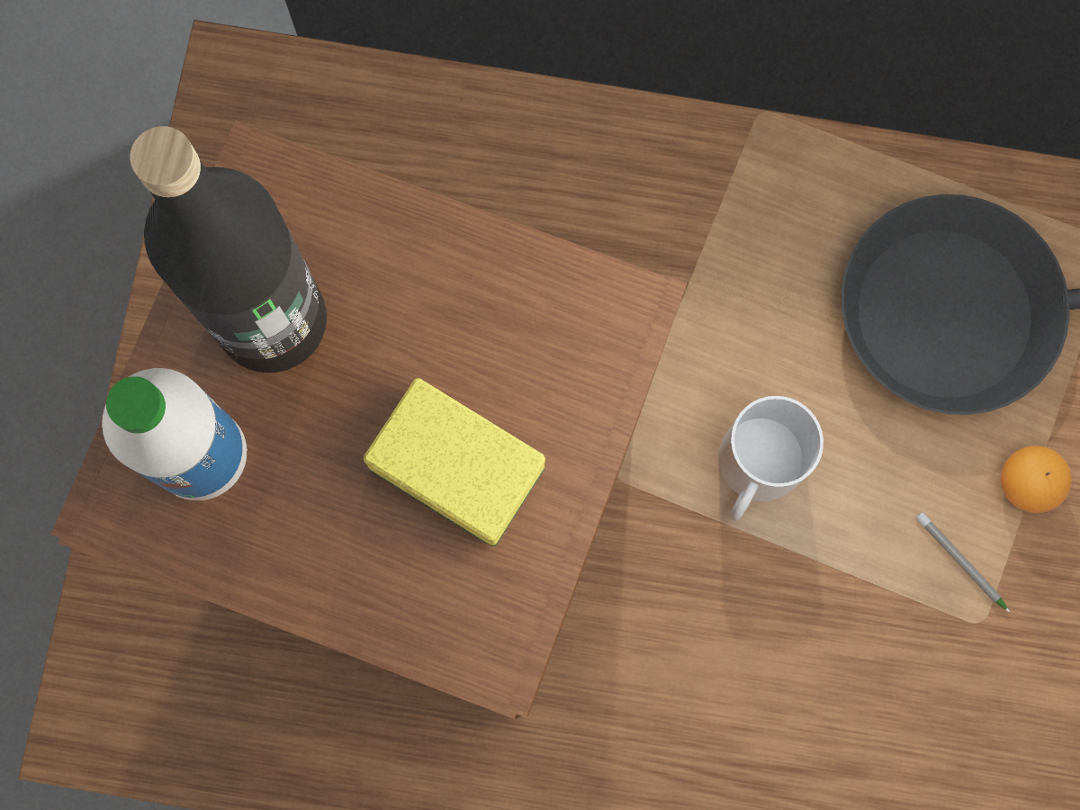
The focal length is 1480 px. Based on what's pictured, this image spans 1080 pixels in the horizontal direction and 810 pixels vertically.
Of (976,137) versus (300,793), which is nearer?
(300,793)

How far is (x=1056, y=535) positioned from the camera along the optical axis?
5.079 feet

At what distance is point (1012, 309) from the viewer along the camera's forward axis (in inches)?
62.69

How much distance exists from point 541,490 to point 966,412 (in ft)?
2.30

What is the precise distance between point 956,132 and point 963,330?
0.68 metres

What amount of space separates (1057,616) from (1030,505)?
0.12 meters

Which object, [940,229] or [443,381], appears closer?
[443,381]

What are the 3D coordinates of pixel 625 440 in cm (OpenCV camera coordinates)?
(5.7, 2.4, 98.8)

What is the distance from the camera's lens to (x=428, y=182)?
1624 mm

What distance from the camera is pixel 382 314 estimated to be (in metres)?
1.00

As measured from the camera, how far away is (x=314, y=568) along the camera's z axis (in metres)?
0.97

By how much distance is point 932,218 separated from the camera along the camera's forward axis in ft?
5.24

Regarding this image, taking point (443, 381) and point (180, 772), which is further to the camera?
point (180, 772)

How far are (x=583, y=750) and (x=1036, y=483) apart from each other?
53.2 centimetres

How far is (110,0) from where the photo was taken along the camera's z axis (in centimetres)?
233.1

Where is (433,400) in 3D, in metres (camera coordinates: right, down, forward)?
(-0.069, -0.003, 0.954)

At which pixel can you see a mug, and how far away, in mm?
(769, 450), 1560 mm

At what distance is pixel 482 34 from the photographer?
210.8 centimetres
